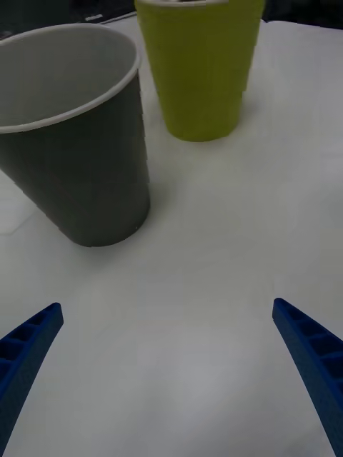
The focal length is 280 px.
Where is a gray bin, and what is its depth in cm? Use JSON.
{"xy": [75, 143], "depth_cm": 25.7}
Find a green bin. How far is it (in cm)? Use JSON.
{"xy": [199, 68], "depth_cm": 41.7}
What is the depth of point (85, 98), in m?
0.394
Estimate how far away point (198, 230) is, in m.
0.429
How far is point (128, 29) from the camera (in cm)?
87.3
